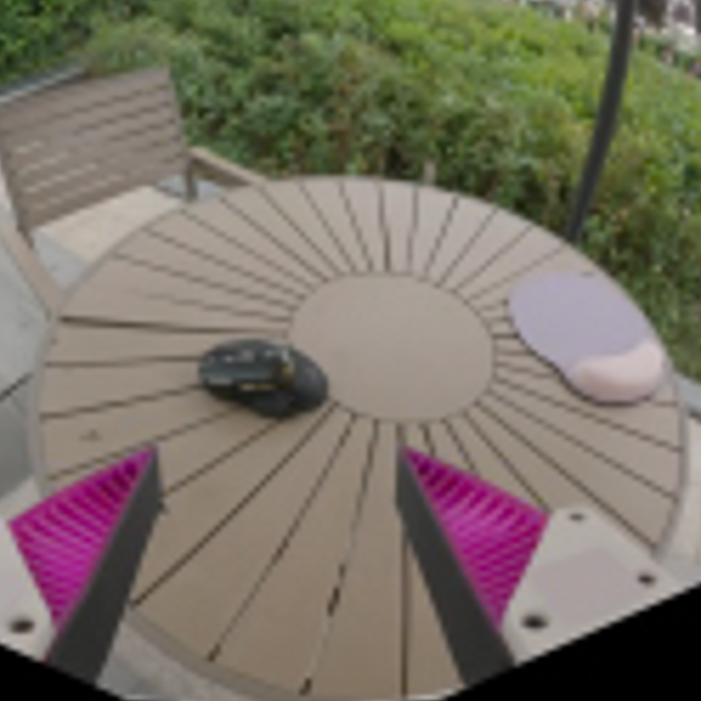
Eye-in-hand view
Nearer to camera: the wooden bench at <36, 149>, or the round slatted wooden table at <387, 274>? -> round slatted wooden table
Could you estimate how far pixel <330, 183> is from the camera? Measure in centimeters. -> 84.4
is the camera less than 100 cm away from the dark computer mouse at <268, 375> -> yep
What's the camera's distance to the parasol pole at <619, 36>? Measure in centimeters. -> 80.1
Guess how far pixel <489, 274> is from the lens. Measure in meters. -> 0.703
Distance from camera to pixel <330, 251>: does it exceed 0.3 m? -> yep
